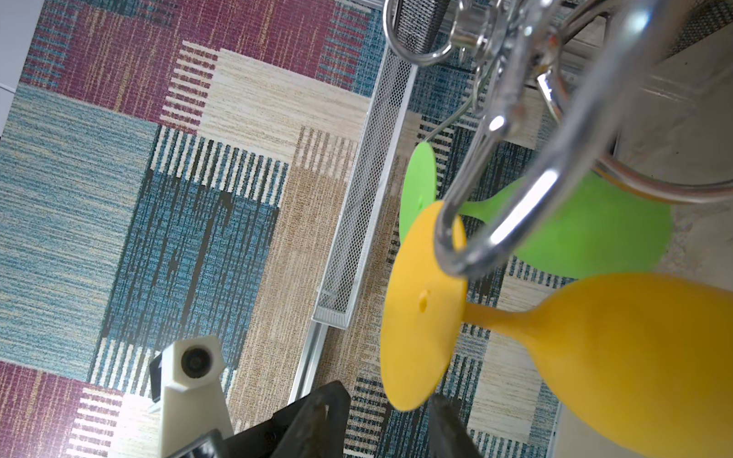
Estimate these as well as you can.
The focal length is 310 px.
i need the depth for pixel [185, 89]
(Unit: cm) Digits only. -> 51.2
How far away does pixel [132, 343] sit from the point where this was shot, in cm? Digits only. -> 49.1
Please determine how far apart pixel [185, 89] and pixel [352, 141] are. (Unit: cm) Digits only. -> 27.8
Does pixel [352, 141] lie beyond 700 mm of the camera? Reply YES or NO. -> NO
